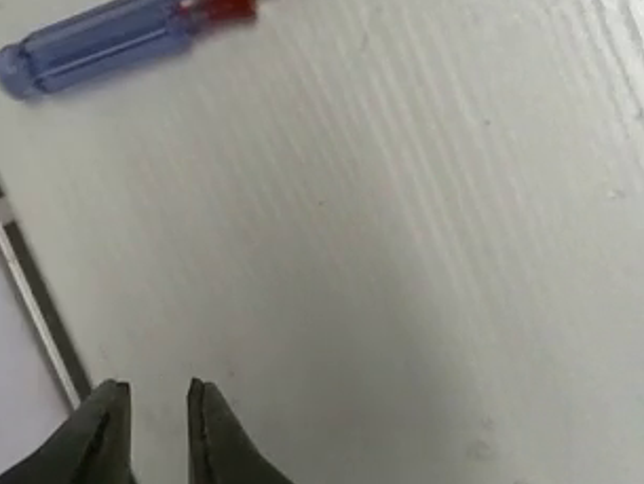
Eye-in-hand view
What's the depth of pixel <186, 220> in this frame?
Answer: 23.2 centimeters
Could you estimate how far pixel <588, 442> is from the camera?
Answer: 21.7 centimeters
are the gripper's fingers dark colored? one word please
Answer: yes
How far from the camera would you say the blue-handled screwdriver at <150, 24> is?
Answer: 21.6 centimeters
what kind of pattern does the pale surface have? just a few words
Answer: faint wood-grain-like lines
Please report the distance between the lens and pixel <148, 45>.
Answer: 21.9 centimeters
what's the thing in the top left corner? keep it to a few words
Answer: a screwdriver with a blue handle
